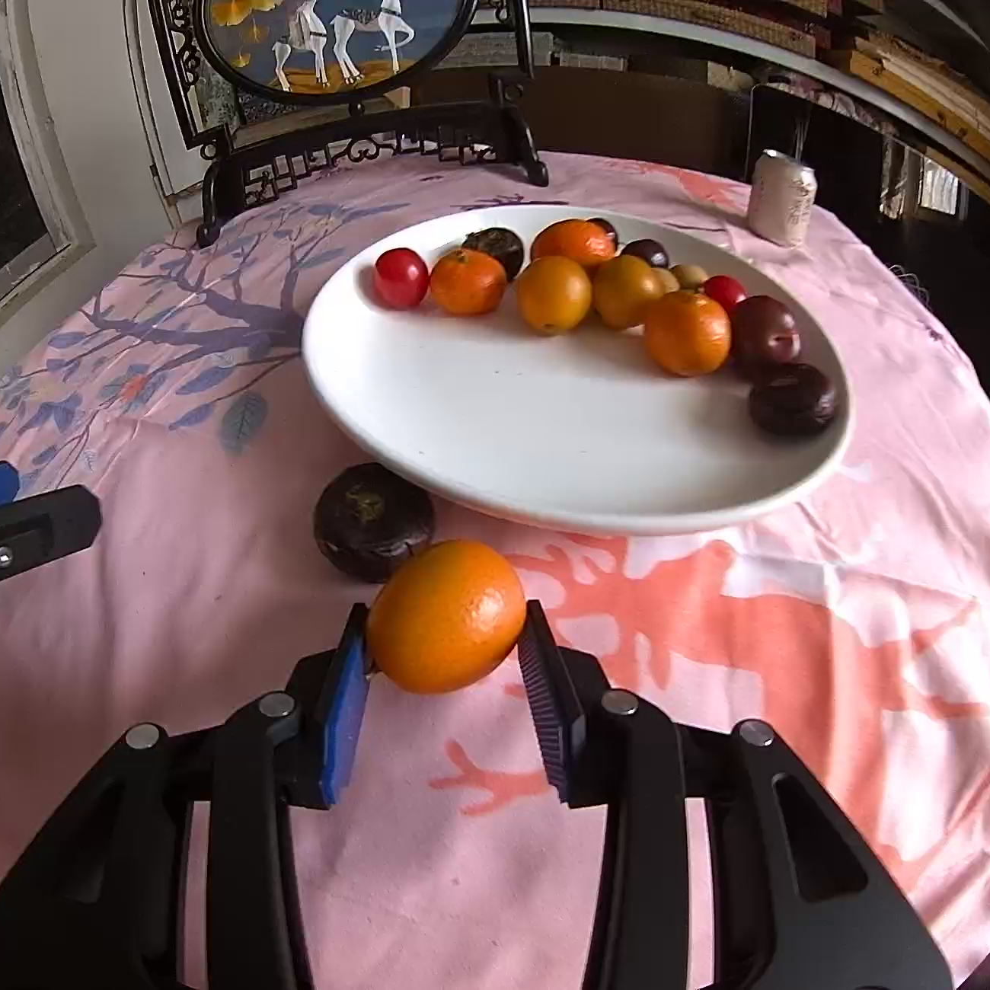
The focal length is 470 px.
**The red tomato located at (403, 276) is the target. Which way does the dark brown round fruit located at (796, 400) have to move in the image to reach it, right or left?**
left

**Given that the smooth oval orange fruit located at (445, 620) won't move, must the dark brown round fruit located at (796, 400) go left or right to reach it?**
left

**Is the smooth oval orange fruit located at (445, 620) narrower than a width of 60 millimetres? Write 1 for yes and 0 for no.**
1

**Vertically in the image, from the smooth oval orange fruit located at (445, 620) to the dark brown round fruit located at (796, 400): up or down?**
up

